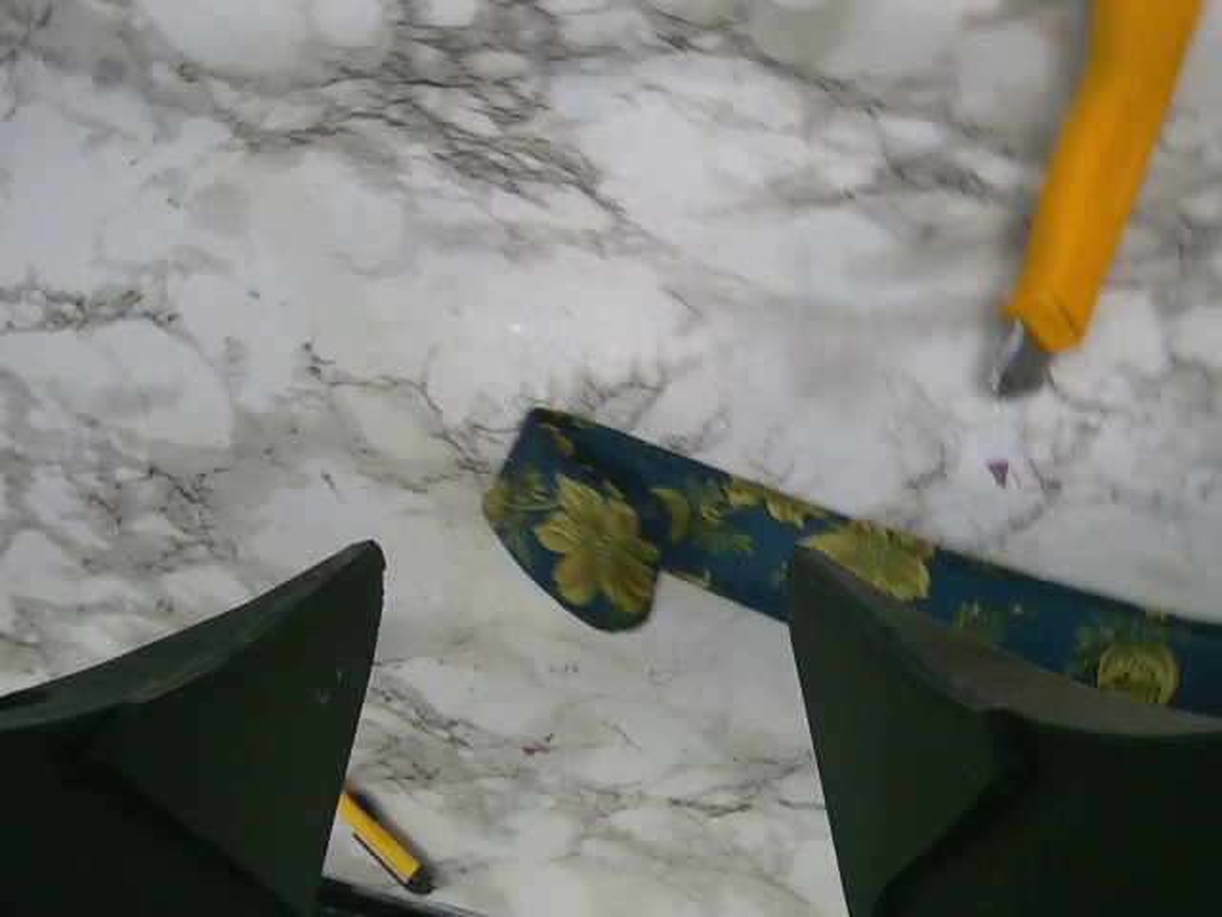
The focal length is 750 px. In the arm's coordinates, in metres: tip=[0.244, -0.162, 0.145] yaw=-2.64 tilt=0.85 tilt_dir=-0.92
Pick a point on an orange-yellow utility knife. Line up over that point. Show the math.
Orange-yellow utility knife: at (1138, 37)
Where the gripper would land: (631, 524)
Error right in the picture ~ 0.149 m
Error up in the picture ~ 0.145 m
Picture right, in the arm's axes = (cos(yaw), sin(yaw)) = (cos(-2.64), sin(-2.64)) = (-0.877, -0.481)
Picture up, in the arm's axes = (-sin(yaw), cos(yaw)) = (0.481, -0.877)
Move = error right * picture right + error up * picture up = 0.149 * (-0.877, -0.481) + 0.145 * (0.481, -0.877) = (-0.061, -0.199) m
Goal = tip + move = (0.244, -0.162) + (-0.061, -0.199) = (0.183, -0.361) m
Distance to move = sqrt((-0.061)**2 + (-0.199)**2) = 0.208 m
Lined up before moving (within 0.02 m)? 0.208 >= 0.02, so no
